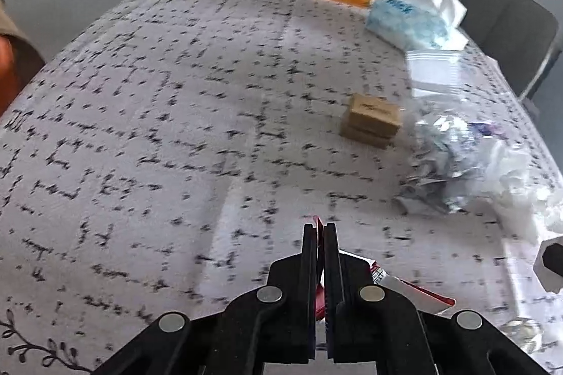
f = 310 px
If you measured from the camera, would the small brown box at 370,120 or the blister pack at 523,330 be closer?
(a) the blister pack (b) the small brown box
(a) the blister pack

What is the distance between the blister pack at 523,330 and the small brown box at 370,120, measured point to point?
(a) 20.9 centimeters (b) 45.8 centimeters
(a) 20.9 centimeters

Could a parallel gripper set to 6 centimeters close around the small brown box at 370,120?
(a) Yes (b) No
(a) Yes

